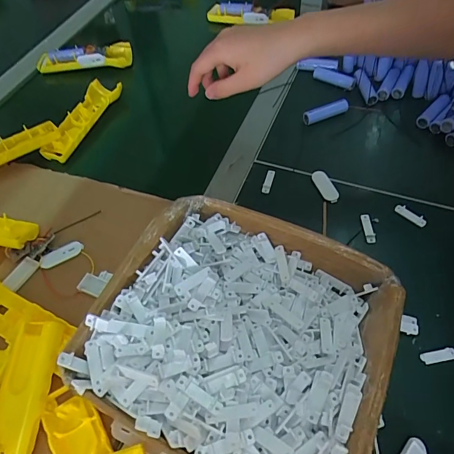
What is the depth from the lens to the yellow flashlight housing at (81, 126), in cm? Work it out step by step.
Edge pixels: (119, 82), (54, 160)
Real span parallel to the image plane ≈ 15.2 cm
Apparent span = sqrt((119 - 54)^2 + (160 - 82)^2) = 102 px
Focal length ≈ 380 px
Distance from the camera = focal length * real span / apparent span = 380 * 15.2 / 102 = 56.6 cm
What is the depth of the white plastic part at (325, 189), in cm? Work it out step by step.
Edge pixels: (314, 171), (335, 202)
Real span parallel to the image plane ≈ 4.7 cm
Apparent span = sqrt((335 - 314)^2 + (202 - 171)^2) = 37 px
Distance from the camera = focal length * real span / apparent span = 380 * 4.7 / 37 = 48.3 cm
